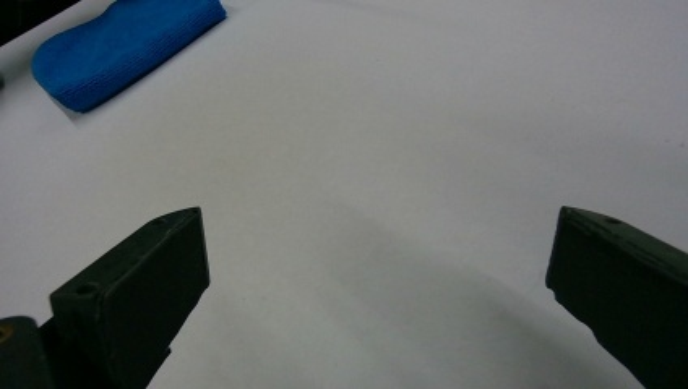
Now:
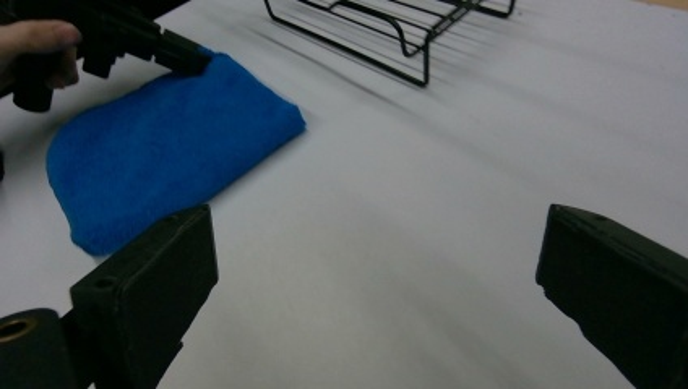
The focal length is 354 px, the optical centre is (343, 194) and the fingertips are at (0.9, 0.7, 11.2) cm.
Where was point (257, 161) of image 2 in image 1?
[188, 40]
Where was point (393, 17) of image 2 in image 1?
out of view
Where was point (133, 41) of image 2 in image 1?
out of view
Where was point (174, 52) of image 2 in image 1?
out of view
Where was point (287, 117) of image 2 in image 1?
[208, 4]
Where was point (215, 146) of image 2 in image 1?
[155, 31]
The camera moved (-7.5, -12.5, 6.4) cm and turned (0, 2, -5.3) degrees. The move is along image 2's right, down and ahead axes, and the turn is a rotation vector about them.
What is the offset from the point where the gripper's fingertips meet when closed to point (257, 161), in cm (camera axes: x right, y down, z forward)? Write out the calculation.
Same point in image 1: (188, 40)
Lens distortion: small
Without the rotation = (188, 40) rotated by (0, -2, 5.3) degrees = (188, 23)
Shift in y = 23 - 161 = -138 px
Pixels from centre = 23 - 194 = -171 px
Depth = (focal length * move down - pixels from centre * move ahead) / shift = (354 * (-12.5) - (-171) * 6.4) / (-138) = (-4425 - (-1094.4)) / (-138) = -3330.6 / (-138) = 24.1 cm
Right of the camera = (x - centre x) * depth / focal length = (257 - 343) * 24.1 / 354 = -5.9 cm
Down from the camera = (y - centre y) * depth / focal length = (161 - 194) * 24.1 / 354 = -2.2 cm
Offset = (right, down, depth) - fingertips = (-5.9, -2.2, 24.1) - (0.9, 0.7, 11.2) = (-6.8, -2.9, 12.9) cm
Is that point where the fingertips would close? no
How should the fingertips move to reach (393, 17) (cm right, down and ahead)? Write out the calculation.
Same point in image 1: out of view, so can't triangulate
Depth by eye ~ 29.8 cm
Right of the camera ~ 4.3 cm
Down from the camera ~ -15.1 cm
Offset = (right, down, depth) - fingertips = (4.3, -15.1, 29.8) - (0.9, 0.7, 11.2) = (3.4, -15.8, 18.6) cm
Is that point where the fingertips would close? no
